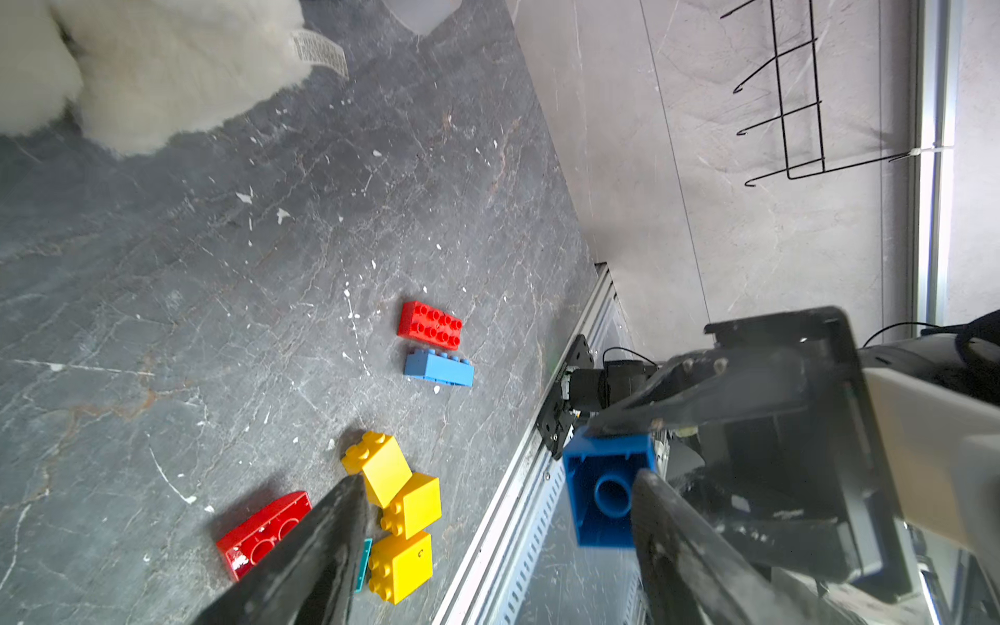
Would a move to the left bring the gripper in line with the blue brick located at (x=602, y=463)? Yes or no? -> no
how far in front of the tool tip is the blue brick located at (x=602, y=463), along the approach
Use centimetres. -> 3.2 centimetres
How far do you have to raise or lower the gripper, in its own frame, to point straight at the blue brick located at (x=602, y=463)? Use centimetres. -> 2.7 centimetres down
